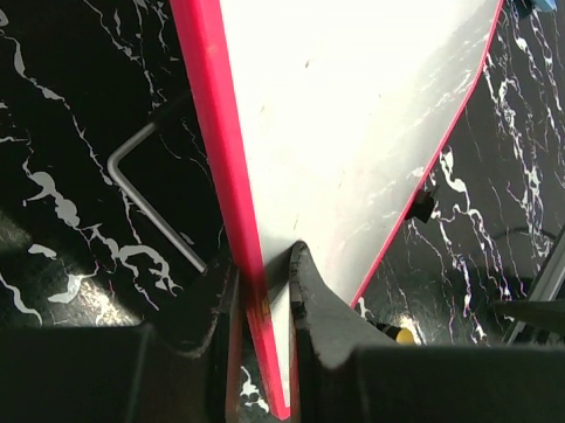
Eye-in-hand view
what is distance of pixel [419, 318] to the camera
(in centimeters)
about 37.3 cm
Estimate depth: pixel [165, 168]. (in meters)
about 0.230 m
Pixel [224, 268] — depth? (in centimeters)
about 12.3 cm
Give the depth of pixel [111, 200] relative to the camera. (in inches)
about 8.4 in
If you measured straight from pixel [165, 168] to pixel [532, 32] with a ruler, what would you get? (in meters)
about 0.507 m
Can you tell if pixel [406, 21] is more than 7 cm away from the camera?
yes
